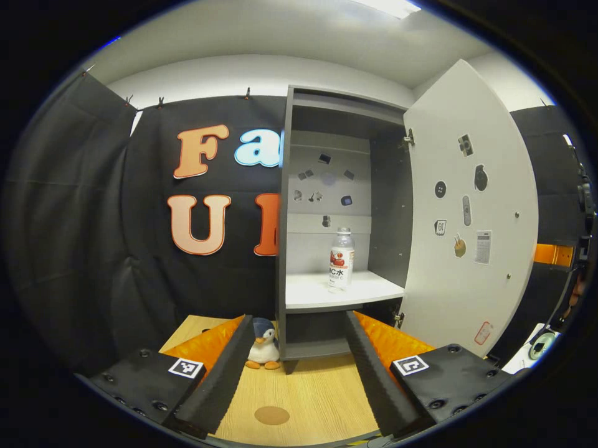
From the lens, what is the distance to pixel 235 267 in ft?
2.885

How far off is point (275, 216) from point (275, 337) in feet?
1.868

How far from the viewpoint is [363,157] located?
77.5 cm

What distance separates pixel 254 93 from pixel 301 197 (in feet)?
2.871

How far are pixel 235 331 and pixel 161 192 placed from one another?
1.001 meters

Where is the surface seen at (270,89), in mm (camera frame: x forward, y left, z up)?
(977, 175, 961)

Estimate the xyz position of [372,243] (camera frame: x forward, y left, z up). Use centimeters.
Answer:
(74.2, -28.8, -8.7)

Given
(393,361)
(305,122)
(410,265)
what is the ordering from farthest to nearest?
(305,122) → (410,265) → (393,361)

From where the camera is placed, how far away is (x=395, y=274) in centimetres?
56.1

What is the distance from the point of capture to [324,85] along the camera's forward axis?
1.159 metres

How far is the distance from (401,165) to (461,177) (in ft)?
0.852

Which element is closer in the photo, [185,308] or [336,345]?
[336,345]

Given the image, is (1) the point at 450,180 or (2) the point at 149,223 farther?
(2) the point at 149,223

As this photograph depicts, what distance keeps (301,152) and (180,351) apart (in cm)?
77.6

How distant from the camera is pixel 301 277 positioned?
2.193 ft

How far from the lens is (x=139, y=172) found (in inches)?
30.76

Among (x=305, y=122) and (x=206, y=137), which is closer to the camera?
(x=305, y=122)

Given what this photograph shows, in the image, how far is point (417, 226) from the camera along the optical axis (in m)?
0.477

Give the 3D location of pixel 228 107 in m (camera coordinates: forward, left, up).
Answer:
(0.898, 0.398, 0.750)

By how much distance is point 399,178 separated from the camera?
574 millimetres

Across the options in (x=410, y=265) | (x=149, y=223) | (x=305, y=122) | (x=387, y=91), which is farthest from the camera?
(x=387, y=91)

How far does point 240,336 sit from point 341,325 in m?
0.653

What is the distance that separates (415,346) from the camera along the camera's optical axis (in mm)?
80
